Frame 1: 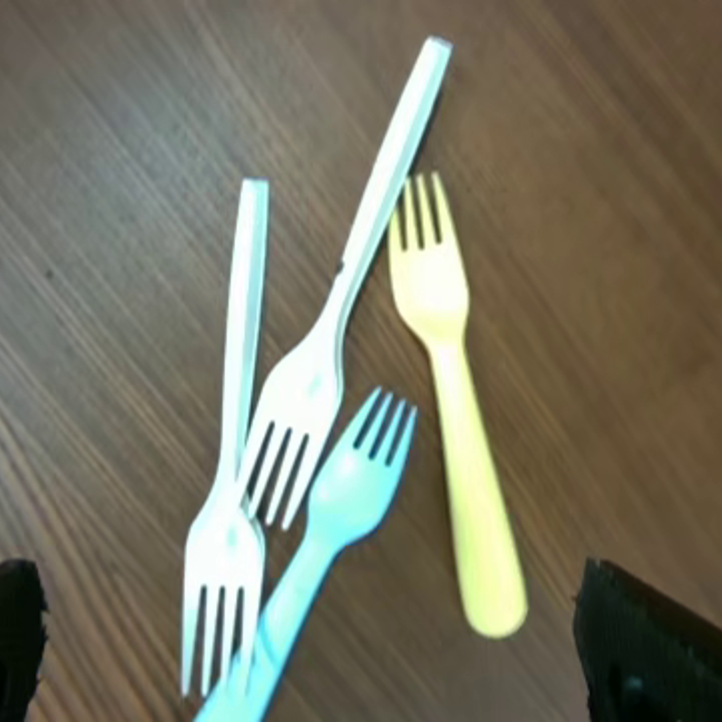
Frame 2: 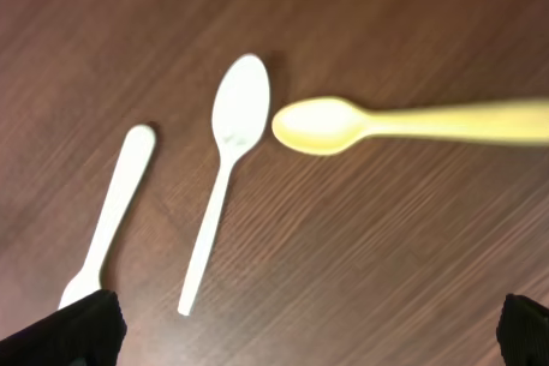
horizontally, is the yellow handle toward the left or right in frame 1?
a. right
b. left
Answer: a. right
